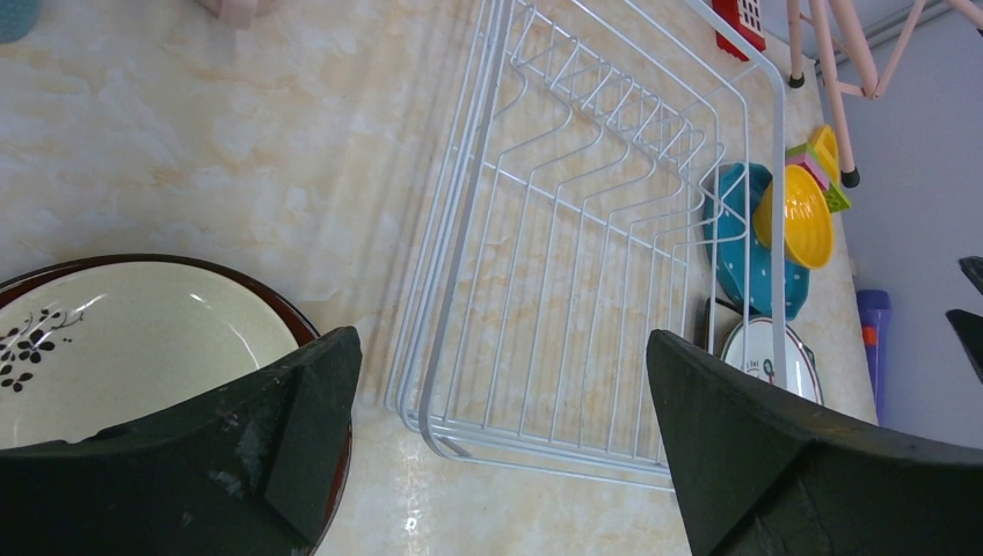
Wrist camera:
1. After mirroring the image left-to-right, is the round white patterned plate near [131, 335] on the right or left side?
right
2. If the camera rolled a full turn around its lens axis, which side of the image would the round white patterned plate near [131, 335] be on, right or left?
left
